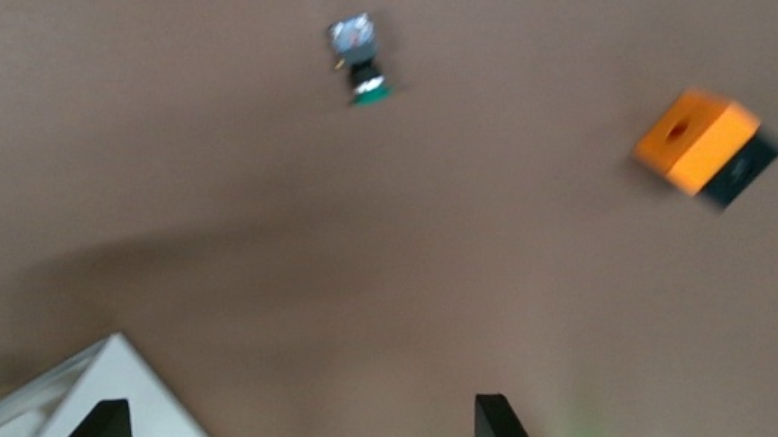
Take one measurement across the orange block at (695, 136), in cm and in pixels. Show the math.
Actual size ≈ 9.7 cm
Edge pixels: (666, 110), (747, 185)
Apparent size = sqrt((747 - 666)^2 + (185 - 110)^2) = 110 px
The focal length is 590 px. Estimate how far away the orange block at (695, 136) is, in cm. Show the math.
Depth = focal length * actual size / apparent size = 590 * 9.7 / 110 = 52.0 cm
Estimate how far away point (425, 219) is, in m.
0.61
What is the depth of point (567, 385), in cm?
67.4
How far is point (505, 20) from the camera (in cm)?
53.9
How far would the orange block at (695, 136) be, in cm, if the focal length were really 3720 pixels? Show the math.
Depth = focal length * actual size / apparent size = 3720 * 9.7 / 110 = 328.0 cm
